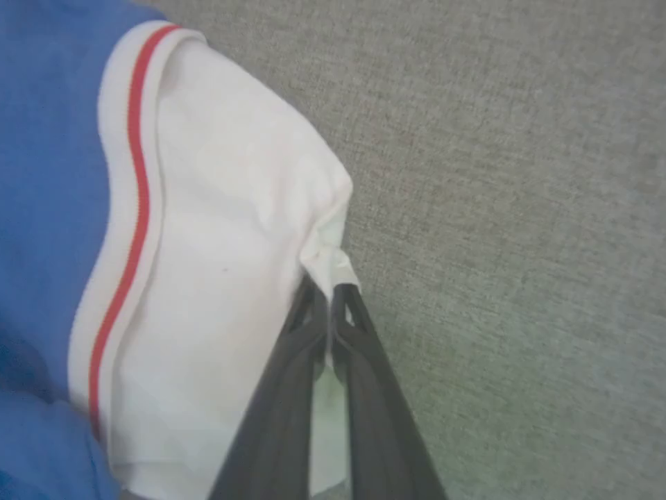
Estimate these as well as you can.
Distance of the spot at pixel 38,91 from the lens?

Its depth is about 4.1 in.

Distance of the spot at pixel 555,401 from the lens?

Its depth is about 3.7 in.

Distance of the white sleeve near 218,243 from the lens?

Its depth is about 3.9 in.

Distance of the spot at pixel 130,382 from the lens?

Its depth is about 3.9 in.

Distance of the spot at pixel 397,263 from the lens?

Its depth is about 3.9 in.

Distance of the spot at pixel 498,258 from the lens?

Its depth is about 3.7 in.

